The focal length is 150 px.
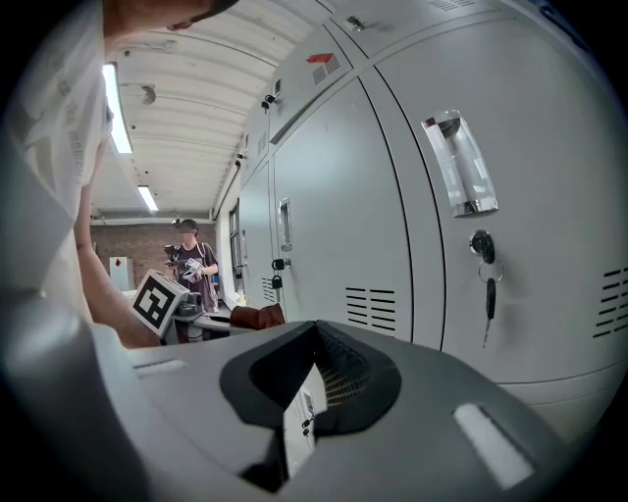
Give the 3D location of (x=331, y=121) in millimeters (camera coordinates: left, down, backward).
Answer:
(-24, -204, -190)

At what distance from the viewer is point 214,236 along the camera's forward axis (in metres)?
3.621

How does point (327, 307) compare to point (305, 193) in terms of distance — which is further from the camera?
point (305, 193)

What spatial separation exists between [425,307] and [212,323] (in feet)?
0.878

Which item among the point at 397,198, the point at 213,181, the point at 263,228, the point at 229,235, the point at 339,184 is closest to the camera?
the point at 397,198

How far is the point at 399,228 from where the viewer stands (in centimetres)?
13.6

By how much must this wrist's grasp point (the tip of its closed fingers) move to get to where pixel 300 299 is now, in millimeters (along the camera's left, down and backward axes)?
(22, 40, -163)

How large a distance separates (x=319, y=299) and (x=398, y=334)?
0.417 ft

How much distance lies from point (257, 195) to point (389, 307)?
424 mm

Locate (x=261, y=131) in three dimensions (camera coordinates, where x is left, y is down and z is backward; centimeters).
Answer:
(18.1, -39.3, -39.9)

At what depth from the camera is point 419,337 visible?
0.120 meters

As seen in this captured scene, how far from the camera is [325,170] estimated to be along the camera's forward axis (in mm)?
207

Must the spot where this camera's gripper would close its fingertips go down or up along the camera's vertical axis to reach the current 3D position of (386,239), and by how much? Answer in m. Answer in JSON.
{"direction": "up", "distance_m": 0.064}

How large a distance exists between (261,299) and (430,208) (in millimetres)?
446

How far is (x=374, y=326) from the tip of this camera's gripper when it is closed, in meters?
0.101

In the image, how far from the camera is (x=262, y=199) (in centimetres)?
37.9

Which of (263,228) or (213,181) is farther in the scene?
(213,181)

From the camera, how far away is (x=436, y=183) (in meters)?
0.106

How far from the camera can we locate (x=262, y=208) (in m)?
0.379

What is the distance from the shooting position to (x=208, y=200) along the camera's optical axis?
10.143ft

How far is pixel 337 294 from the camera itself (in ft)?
0.664

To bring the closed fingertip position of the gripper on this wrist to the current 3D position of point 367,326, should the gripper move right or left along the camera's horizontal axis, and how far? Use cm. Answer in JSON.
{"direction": "right", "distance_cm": 7.1}

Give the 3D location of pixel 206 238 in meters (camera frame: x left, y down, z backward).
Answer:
(2.970, -0.308, -3.488)

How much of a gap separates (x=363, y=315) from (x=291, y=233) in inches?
7.37

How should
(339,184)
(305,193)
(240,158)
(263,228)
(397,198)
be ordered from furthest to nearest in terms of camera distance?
1. (240,158)
2. (263,228)
3. (305,193)
4. (339,184)
5. (397,198)

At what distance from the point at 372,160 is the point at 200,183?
11.614 feet

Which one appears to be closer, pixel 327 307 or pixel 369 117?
pixel 369 117
